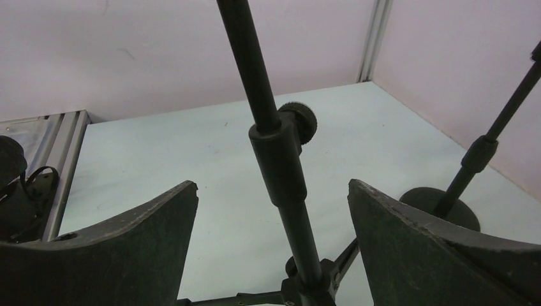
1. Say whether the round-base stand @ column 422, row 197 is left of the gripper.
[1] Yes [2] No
2
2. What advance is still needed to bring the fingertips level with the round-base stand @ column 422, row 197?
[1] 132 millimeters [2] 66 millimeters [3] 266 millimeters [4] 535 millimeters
1
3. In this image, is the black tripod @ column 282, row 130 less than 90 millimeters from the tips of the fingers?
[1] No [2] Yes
2
